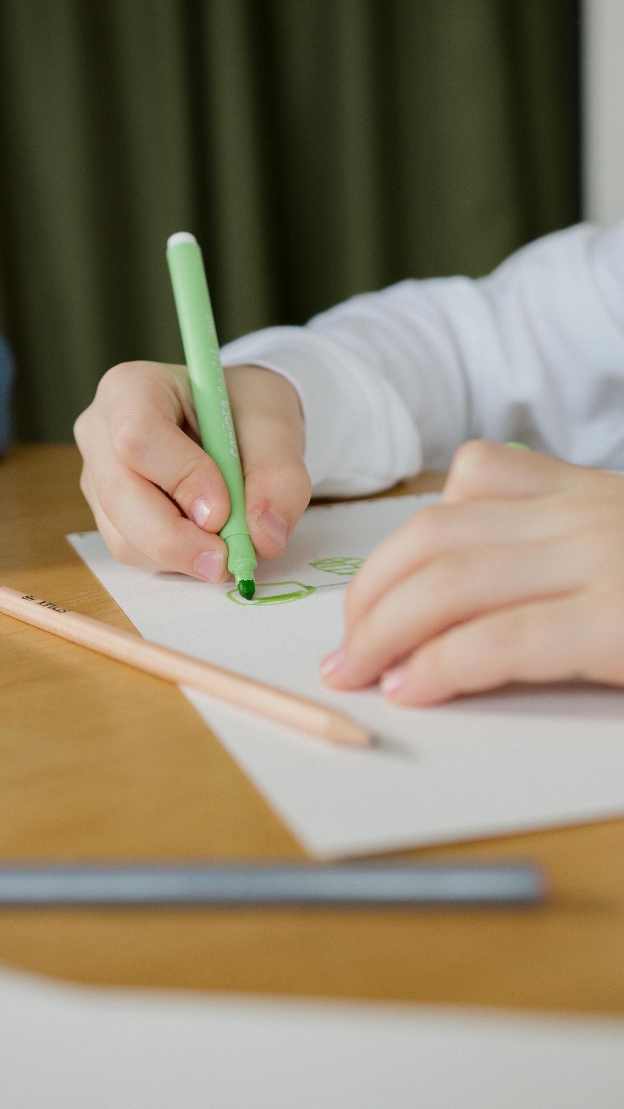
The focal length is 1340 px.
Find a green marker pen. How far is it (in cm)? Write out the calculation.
Pixel: (211, 397)
Opposite edges: (181, 231), (251, 597)
Span in the image = √((251 − 181)² + (597 − 231)²) = 373 px
Actual span ≈ 12.5 cm
Depth = focal length × actual span ÷ span in the image = 1340 × 12.5 ÷ 373 = 44.9 cm
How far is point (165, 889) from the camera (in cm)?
26.4
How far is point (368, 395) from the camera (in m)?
0.56
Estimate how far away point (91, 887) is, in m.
0.27
